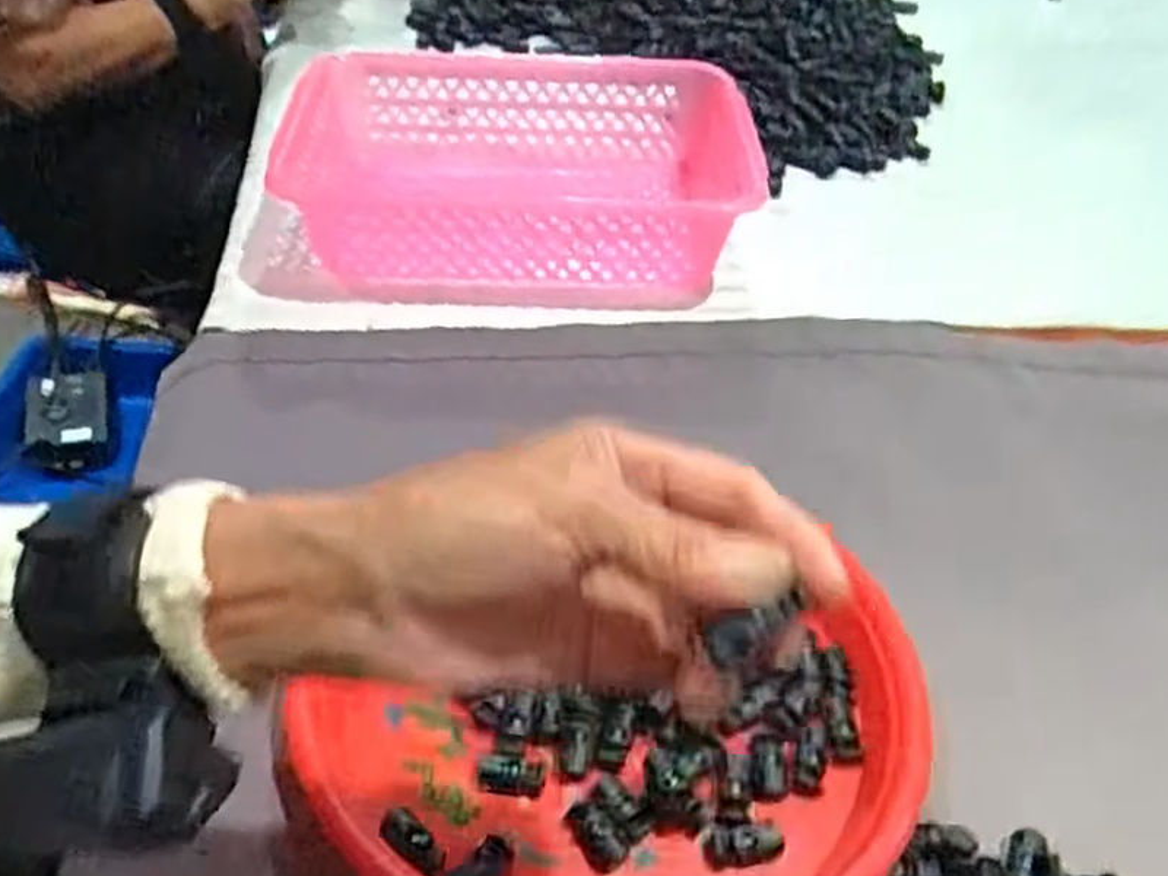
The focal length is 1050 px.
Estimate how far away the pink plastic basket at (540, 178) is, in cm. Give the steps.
Edge pixels: (264, 172), (768, 188)
Actual size: about 35.2 cm
Size in pixels = sqrt((768 - 264)^2 + (188 - 172)^2) = 504 px
Distance from the camera = focal length * actual size / size in pixels = 1050 * 35.2 / 504 = 73.3 cm
